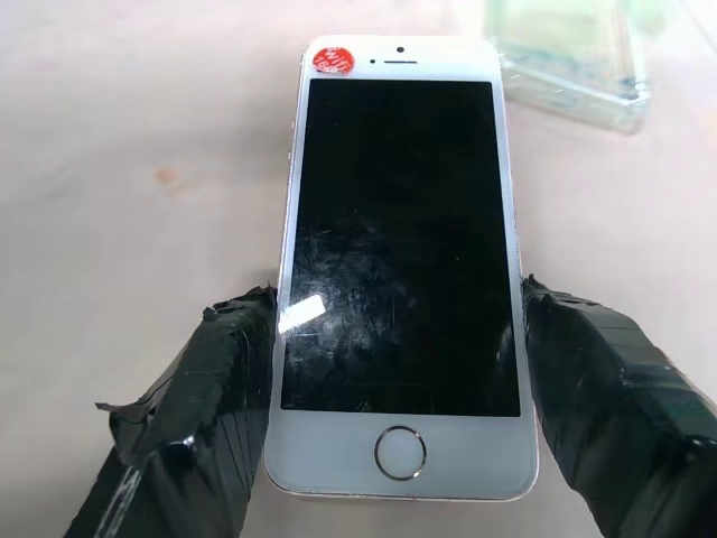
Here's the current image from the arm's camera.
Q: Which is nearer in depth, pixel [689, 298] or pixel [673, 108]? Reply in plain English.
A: The closer one is pixel [689, 298].
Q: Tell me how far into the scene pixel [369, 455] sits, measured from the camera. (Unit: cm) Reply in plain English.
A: About 8.6 cm from the camera.
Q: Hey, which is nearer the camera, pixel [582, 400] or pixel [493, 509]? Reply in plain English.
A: Pixel [582, 400] is closest.
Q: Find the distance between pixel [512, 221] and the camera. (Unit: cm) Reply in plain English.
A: 10.4 cm.
